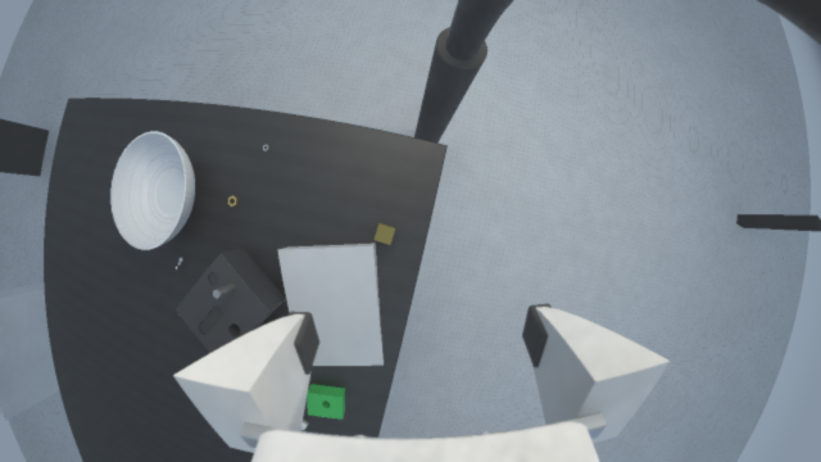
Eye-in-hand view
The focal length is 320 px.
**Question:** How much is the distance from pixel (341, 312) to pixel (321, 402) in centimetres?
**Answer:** About 17 cm

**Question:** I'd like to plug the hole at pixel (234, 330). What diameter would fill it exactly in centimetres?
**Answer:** About 2 cm

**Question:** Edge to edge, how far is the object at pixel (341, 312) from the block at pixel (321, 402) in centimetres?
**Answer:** About 4 cm

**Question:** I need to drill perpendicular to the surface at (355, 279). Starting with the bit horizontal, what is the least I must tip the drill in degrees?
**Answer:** About 77°

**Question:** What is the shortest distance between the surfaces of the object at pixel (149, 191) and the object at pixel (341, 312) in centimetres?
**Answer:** About 17 cm

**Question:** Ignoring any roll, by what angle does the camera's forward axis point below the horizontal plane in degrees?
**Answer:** About 87°

